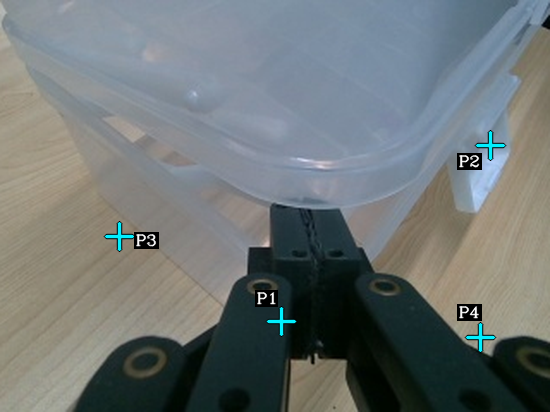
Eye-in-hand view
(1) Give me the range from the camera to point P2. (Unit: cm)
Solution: 22.8
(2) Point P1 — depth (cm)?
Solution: 6.3
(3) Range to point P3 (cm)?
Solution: 23.5
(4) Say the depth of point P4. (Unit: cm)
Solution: 23.0
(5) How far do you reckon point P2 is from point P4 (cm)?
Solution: 11.7
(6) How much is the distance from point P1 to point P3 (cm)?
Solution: 19.9
